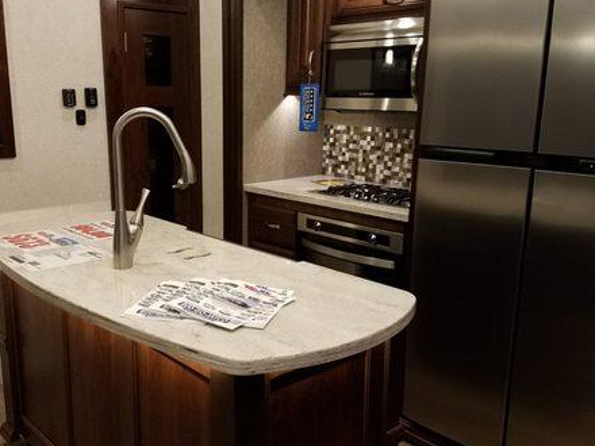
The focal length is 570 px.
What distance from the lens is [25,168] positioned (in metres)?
3.07

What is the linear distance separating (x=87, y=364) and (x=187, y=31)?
2480mm

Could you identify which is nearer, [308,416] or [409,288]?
[308,416]

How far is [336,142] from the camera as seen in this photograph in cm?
402

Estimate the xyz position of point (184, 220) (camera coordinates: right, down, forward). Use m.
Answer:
(-0.77, -0.01, 3.85)

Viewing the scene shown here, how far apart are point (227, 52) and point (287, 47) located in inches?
16.0

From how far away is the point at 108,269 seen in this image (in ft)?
6.23

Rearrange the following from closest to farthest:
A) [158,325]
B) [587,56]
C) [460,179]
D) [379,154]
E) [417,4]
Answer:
[158,325]
[587,56]
[460,179]
[417,4]
[379,154]

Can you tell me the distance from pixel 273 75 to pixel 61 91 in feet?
4.44

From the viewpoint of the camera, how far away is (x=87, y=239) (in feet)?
7.45

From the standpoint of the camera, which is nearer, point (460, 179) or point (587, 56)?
point (587, 56)

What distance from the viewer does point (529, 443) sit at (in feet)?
7.94

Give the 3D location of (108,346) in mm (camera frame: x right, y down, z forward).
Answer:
(-596, 391, 1762)

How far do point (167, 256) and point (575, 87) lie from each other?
161 centimetres

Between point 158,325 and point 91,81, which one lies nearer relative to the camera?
point 158,325

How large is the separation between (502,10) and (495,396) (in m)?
1.59

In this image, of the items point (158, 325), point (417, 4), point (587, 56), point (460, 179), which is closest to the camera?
point (158, 325)

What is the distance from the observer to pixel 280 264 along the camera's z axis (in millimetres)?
1985

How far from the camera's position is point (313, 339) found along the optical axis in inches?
53.7

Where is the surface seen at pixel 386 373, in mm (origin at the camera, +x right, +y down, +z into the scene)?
(258, 442, 1685)

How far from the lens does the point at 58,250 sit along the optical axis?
2.11 m

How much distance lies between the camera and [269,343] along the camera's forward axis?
4.38ft

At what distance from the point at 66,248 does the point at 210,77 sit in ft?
6.31
